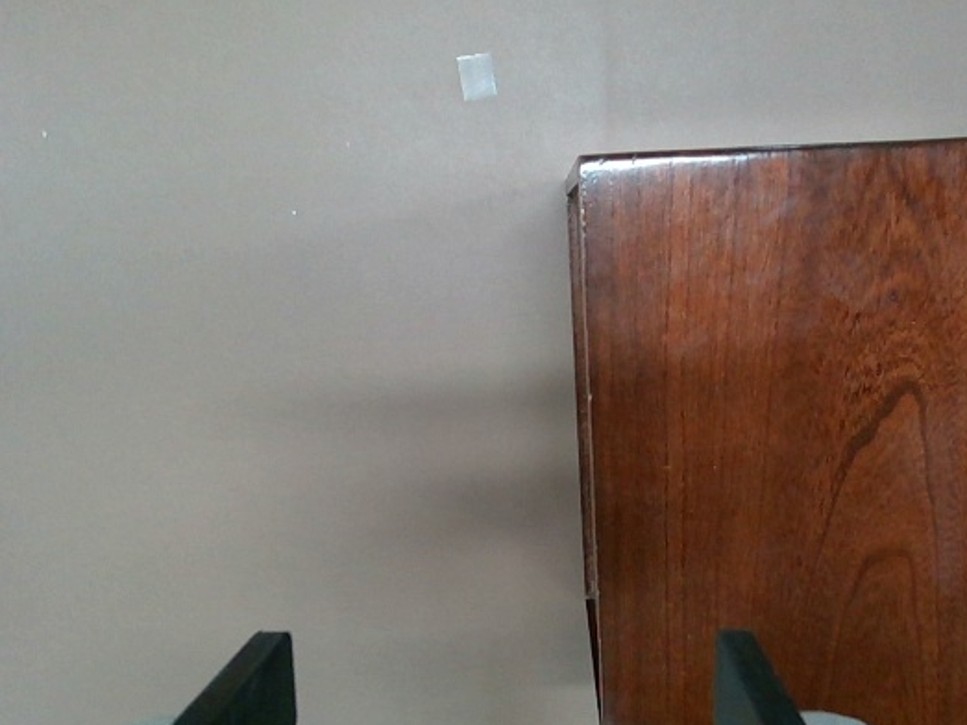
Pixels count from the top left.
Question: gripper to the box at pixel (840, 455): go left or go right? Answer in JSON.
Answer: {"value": "right"}

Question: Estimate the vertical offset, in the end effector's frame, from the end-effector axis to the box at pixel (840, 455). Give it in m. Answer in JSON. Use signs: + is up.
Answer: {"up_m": 0.011}

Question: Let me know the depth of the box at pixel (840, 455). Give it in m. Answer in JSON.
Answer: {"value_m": 0.357}

